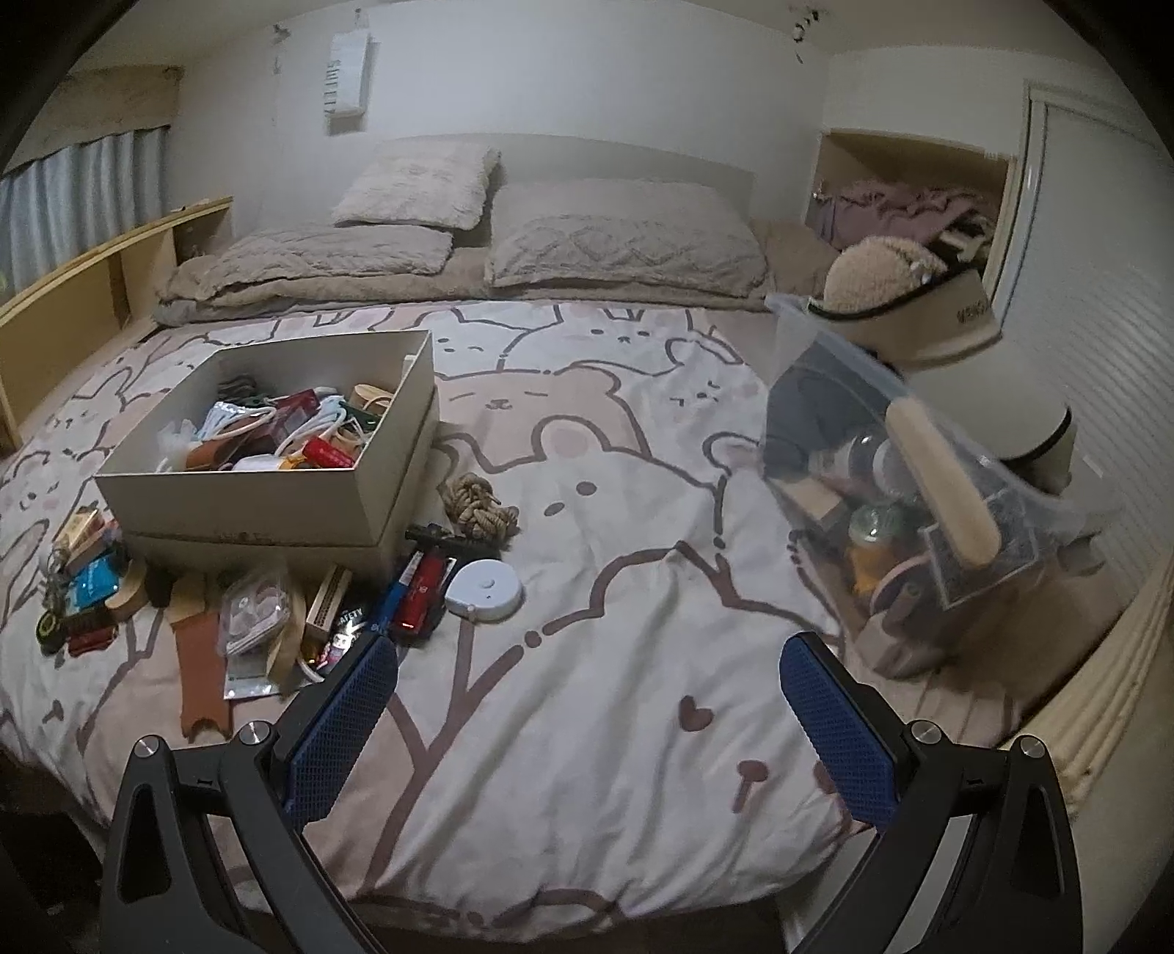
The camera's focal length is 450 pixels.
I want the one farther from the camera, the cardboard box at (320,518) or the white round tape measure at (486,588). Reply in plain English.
The white round tape measure, by depth.
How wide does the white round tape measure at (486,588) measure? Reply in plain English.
2.2 inches or so.
